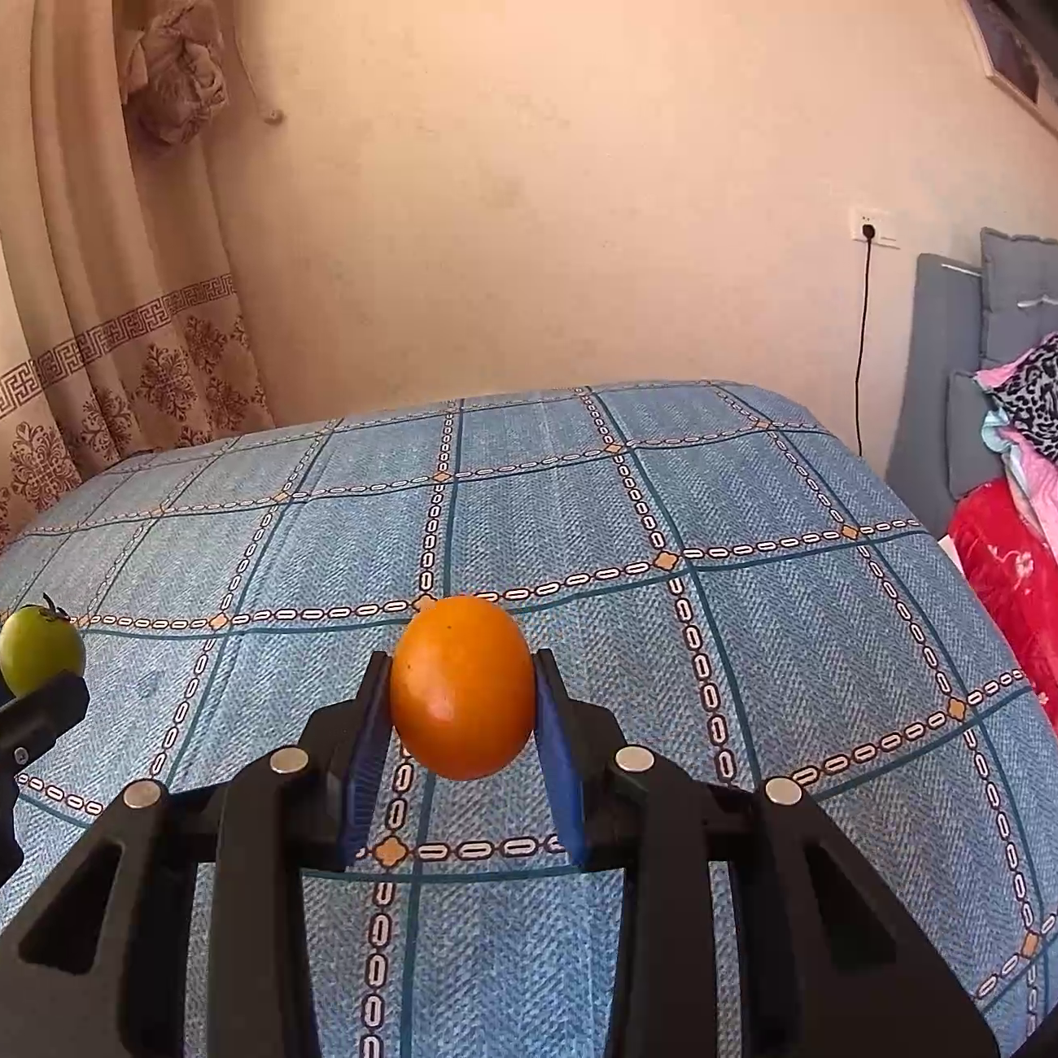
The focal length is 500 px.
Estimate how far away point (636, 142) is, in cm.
73.5
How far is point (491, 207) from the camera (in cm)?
84.9
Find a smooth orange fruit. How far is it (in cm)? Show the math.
Pixel: (464, 670)
Opposite edges: (390, 688), (534, 688)
Apparent size = 534 - 390 = 144 px
Actual size ≈ 3.1 cm
Depth = focal length × actual size / apparent size = 500 × 3.1 / 144 = 10.8 cm
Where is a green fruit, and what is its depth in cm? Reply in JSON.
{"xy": [39, 644], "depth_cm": 11.5}
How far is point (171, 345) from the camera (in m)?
0.688
